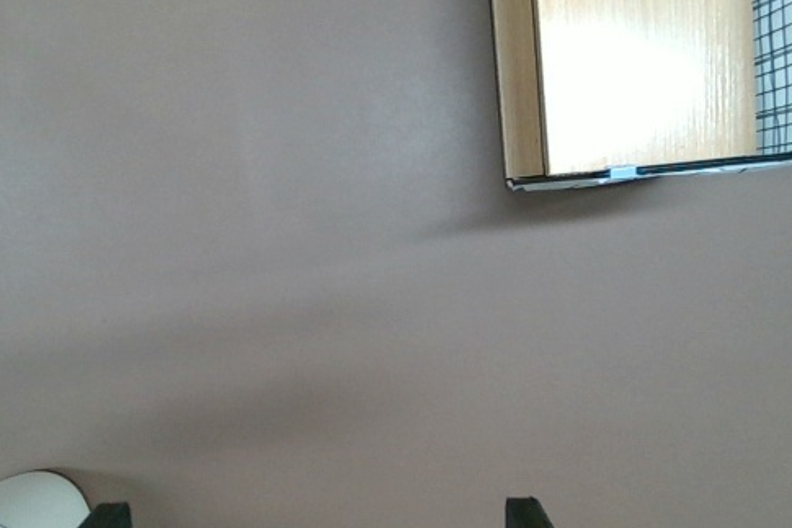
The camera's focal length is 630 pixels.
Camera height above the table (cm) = 62.9
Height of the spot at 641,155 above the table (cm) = 16.1
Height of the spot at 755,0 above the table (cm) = 16.0
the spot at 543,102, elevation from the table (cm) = 15.8
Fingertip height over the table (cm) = 48.1
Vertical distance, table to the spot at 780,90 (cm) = 18.3
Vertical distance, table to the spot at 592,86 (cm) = 16.0
